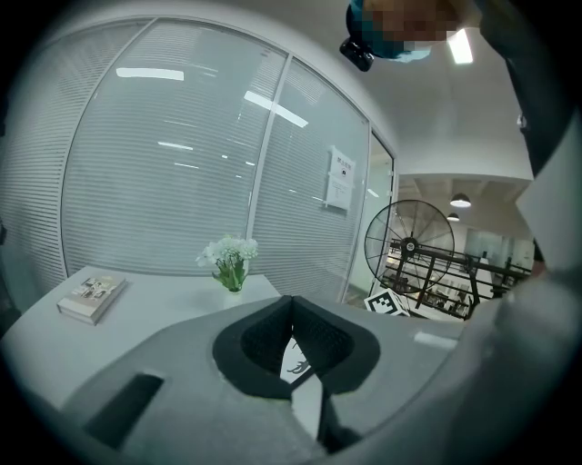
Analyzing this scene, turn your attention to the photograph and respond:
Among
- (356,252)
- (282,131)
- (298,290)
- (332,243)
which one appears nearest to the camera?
(282,131)

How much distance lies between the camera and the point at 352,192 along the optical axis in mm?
1191

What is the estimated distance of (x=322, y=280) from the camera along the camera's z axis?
114.3 cm

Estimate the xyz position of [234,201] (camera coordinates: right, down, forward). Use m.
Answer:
(-0.292, -0.146, 0.665)

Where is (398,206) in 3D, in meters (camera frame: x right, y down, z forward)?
(0.923, -0.198, 0.994)

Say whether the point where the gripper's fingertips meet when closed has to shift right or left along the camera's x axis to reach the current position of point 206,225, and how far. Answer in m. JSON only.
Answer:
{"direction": "left", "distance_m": 0.420}

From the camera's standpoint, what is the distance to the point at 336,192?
1054mm

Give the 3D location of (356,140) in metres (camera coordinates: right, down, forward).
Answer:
(0.648, -0.885, 1.138)

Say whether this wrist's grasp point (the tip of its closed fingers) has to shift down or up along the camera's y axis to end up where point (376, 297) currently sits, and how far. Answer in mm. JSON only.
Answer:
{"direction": "down", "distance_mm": 106}

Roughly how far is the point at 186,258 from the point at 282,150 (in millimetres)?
800

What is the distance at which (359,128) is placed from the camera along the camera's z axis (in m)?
1.151

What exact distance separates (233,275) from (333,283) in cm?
113.1

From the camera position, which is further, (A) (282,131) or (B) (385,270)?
(B) (385,270)

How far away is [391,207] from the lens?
3.370 ft

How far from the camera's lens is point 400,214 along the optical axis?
3.260ft

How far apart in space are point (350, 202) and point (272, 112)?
37.14 inches

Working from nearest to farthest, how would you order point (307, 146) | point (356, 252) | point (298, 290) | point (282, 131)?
point (282, 131)
point (307, 146)
point (298, 290)
point (356, 252)

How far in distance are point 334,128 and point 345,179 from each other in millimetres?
444

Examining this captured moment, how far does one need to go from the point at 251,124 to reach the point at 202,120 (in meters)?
0.260

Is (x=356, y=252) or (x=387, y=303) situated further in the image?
(x=356, y=252)

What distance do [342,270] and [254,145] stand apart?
128.3 cm

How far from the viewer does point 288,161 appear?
80.1 cm

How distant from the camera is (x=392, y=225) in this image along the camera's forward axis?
104.7 cm

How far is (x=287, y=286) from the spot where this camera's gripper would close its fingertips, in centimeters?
90.8

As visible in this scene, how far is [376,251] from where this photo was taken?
1092 mm

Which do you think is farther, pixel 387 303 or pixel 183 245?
pixel 183 245

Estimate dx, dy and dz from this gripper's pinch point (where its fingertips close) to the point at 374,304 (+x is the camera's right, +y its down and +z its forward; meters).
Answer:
(0.184, 0.121, 0.156)
